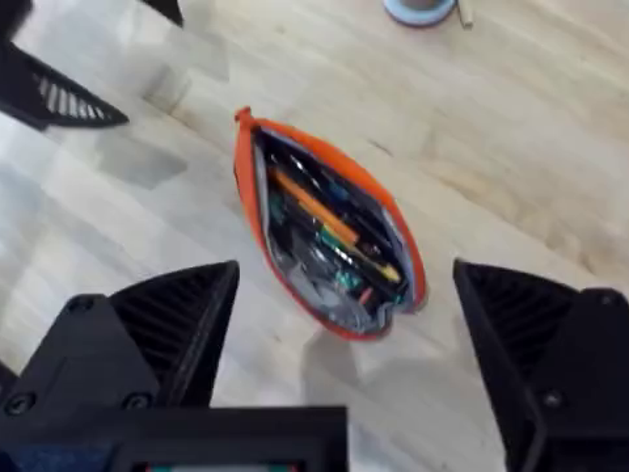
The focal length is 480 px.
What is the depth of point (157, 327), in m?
0.139
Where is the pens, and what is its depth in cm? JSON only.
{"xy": [323, 227], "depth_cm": 42.7}
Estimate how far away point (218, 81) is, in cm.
51.4
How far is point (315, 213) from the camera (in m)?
0.427
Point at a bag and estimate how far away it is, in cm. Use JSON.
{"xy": [258, 211], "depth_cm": 37.4}
